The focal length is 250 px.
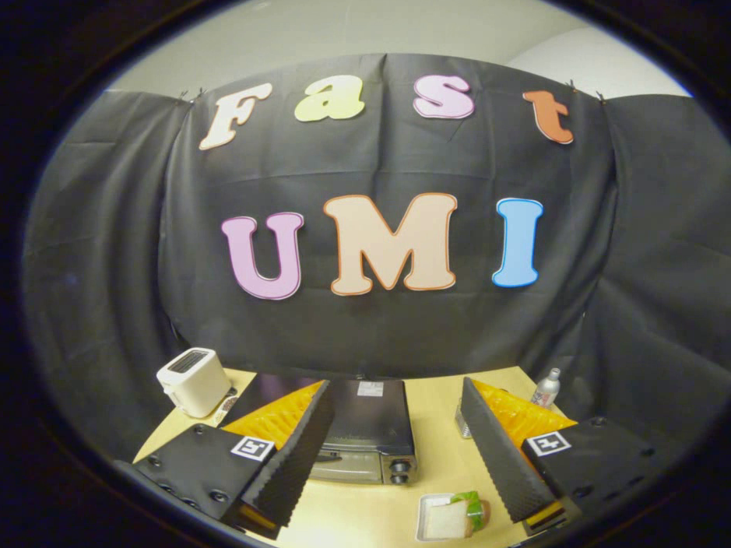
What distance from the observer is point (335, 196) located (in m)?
0.699

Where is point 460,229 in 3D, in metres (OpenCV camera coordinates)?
(0.271, -0.152, 0.691)

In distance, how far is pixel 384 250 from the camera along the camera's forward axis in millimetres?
719

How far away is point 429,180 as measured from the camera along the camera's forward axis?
0.668 meters

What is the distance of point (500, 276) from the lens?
711 millimetres

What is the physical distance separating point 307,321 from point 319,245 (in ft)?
0.906

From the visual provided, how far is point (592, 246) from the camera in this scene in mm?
641

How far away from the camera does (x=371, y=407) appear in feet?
1.319

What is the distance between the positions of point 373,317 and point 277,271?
34.1cm

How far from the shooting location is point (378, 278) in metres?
0.742

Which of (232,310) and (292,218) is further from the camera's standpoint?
(232,310)

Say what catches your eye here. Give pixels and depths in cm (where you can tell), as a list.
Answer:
- white tray [423, 508]
- small silver bottle [546, 387]: 42.7 cm
- white pop-up toaster [193, 380]
- pale wooden desk [434, 449]: 43.9 cm
- dark toaster oven [363, 433]: 32.9 cm

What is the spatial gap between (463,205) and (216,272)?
2.763ft

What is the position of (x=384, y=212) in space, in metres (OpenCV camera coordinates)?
(0.051, -0.199, 0.695)

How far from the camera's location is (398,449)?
289 millimetres

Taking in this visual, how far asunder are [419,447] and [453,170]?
85.2 cm

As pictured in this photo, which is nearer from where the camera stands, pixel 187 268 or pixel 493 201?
pixel 493 201
